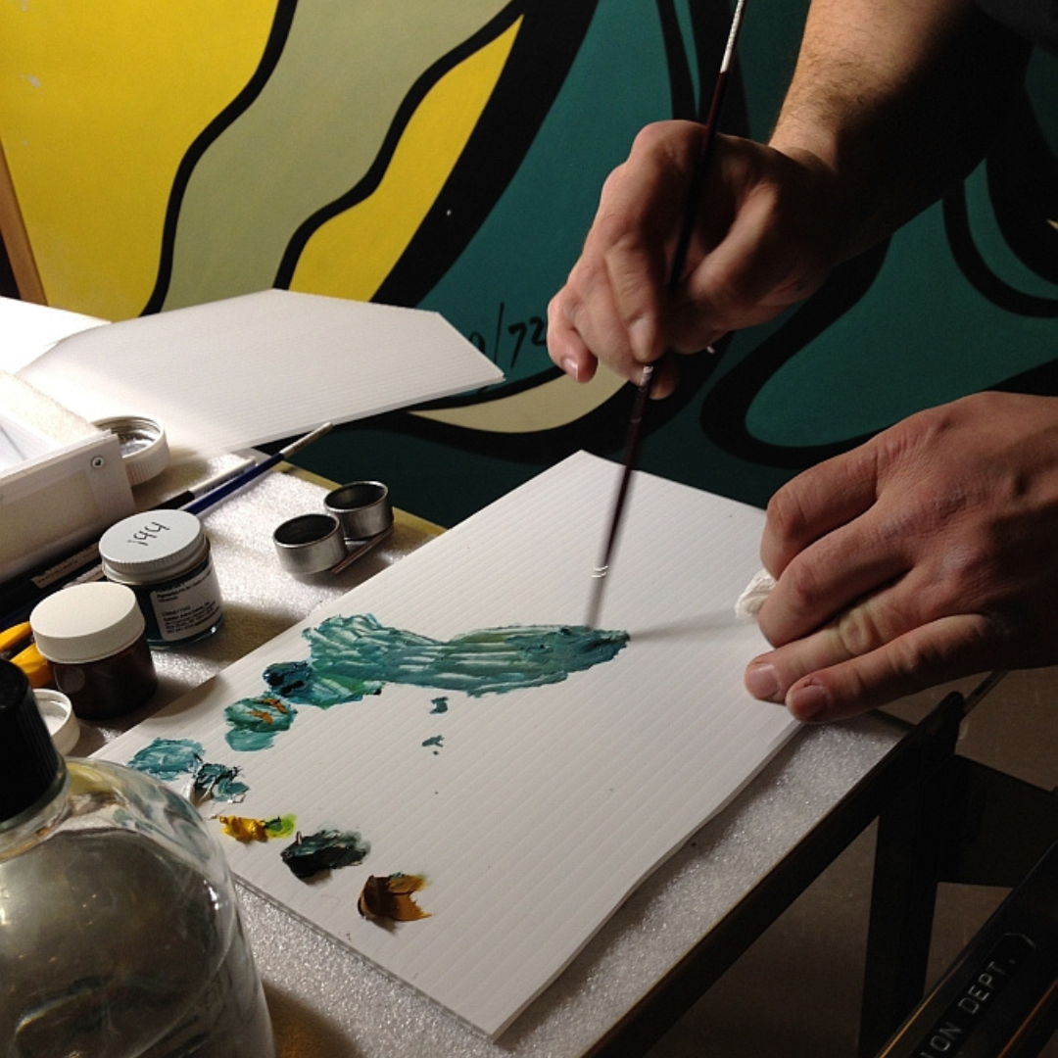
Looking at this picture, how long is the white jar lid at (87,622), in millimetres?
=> 49 mm
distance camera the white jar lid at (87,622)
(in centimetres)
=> 71.5 cm
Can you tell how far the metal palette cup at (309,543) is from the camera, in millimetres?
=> 815 mm
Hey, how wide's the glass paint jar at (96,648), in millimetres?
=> 47 mm
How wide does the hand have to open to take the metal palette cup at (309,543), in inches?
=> 1.4 in
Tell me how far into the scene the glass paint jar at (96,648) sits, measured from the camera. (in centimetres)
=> 71.5 cm
